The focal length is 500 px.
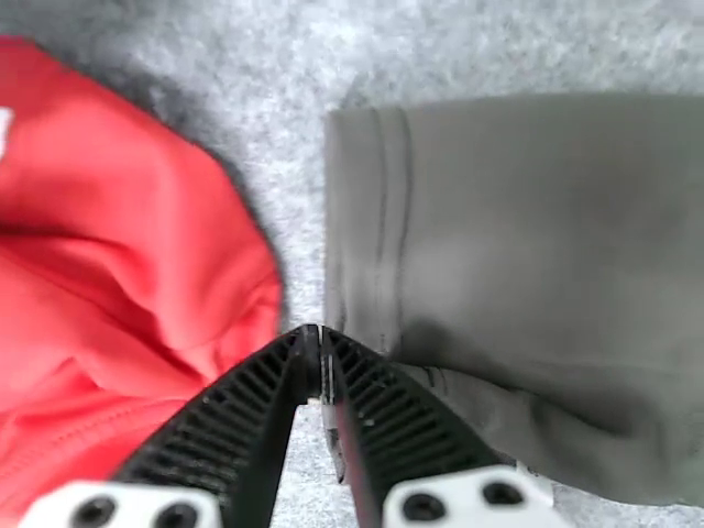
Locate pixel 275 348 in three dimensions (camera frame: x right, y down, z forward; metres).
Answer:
(-0.015, 0.022, 0.120)

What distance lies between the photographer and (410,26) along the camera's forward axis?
13.0 centimetres

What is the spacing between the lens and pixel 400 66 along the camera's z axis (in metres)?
0.134

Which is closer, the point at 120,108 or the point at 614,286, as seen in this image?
the point at 120,108

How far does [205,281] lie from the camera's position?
0.446ft

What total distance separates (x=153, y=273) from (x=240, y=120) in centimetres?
4.9

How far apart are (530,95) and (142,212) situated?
0.361ft

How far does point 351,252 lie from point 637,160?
0.086 m

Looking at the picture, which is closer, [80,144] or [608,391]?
[80,144]

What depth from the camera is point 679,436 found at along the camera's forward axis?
18.1 centimetres

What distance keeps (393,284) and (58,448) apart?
124 millimetres

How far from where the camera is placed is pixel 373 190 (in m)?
0.142

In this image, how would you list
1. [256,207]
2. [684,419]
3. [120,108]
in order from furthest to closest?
[684,419], [256,207], [120,108]

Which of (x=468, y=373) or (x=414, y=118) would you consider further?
(x=468, y=373)

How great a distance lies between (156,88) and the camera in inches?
5.35

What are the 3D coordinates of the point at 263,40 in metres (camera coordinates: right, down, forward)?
(-0.020, -0.057, 0.131)

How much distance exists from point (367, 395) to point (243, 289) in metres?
0.062

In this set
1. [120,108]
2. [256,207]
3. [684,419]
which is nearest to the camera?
[120,108]

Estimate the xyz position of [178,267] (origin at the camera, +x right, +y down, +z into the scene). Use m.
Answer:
(-0.042, 0.003, 0.131)

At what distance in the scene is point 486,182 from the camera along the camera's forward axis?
0.461 feet

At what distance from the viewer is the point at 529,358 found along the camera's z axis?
16.9 cm

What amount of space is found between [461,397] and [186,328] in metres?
0.093

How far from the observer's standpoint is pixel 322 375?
12.3 cm
